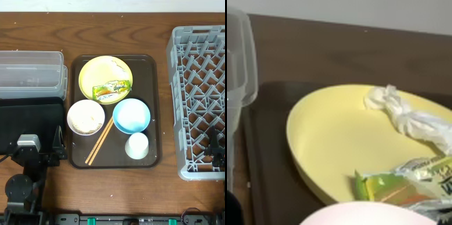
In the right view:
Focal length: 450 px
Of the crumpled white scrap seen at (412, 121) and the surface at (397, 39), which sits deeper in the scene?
The surface at (397, 39) is further away.
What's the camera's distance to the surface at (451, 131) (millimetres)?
Around 428 mm.
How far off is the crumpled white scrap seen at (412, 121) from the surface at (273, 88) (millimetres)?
I get 132 mm.
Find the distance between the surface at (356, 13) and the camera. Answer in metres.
Roughly 0.640 m.
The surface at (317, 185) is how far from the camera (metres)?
Approximately 0.336 m.
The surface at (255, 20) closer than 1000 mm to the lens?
Yes.
